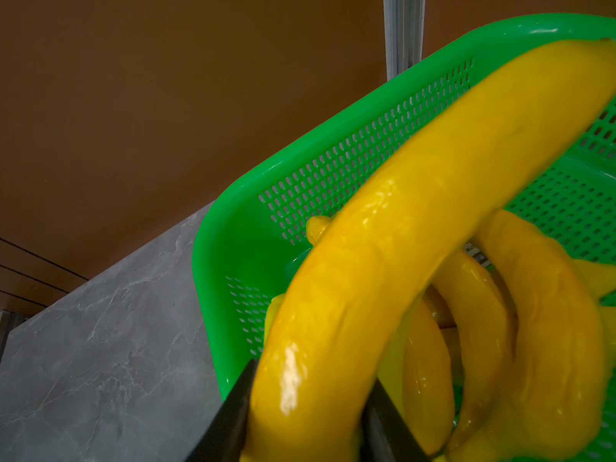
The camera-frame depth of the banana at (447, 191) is 7.4 cm.
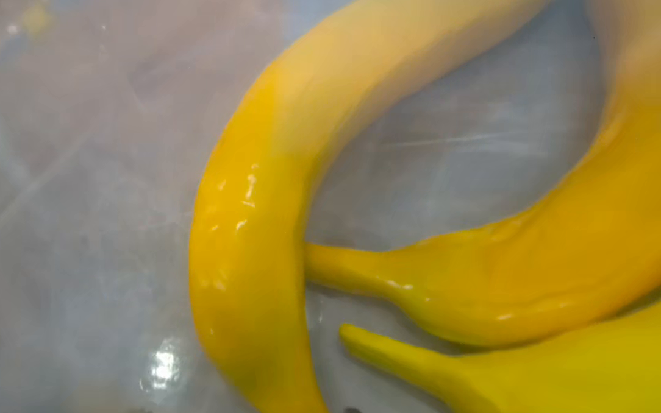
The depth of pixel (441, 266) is 11.9 cm.
